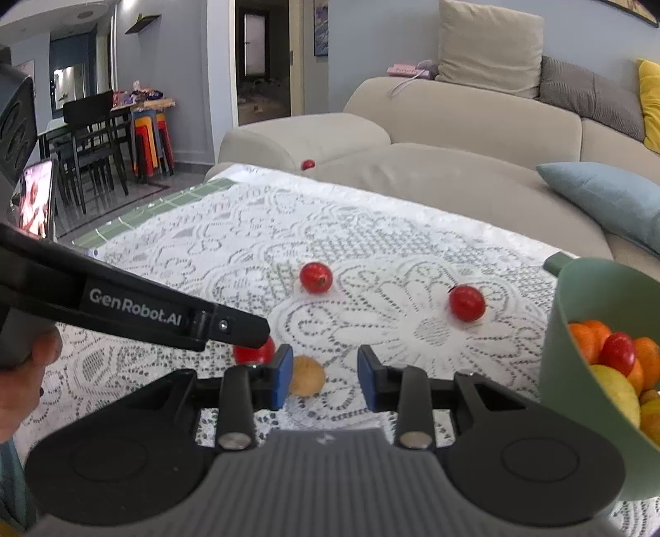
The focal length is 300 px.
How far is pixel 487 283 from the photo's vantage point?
11.58 inches

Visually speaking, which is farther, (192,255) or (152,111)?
(152,111)

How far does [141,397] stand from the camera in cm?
7.0

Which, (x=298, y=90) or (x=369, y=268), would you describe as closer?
(x=369, y=268)

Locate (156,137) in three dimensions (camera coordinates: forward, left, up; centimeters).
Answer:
(210.4, 141.9, 117.2)

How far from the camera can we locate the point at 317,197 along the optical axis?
50.2 centimetres

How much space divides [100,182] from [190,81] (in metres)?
1.37

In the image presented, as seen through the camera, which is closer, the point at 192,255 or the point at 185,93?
the point at 192,255

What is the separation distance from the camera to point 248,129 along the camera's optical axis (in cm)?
80.4

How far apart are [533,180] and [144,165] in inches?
105.73

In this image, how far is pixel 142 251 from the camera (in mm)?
356

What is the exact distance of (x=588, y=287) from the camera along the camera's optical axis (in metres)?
0.18

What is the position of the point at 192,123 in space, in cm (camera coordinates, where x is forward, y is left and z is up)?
(210.4, 108.0, 125.1)

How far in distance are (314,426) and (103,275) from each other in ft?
0.48

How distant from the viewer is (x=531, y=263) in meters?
0.33

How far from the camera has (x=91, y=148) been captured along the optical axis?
2.07m

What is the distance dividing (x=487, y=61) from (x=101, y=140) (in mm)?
3168

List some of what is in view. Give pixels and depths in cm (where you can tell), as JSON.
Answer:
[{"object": "small tan fruit", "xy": [305, 376], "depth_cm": 18.1}, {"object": "lit screen", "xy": [37, 198]}, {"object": "green bowl", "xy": [577, 297], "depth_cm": 18.1}]
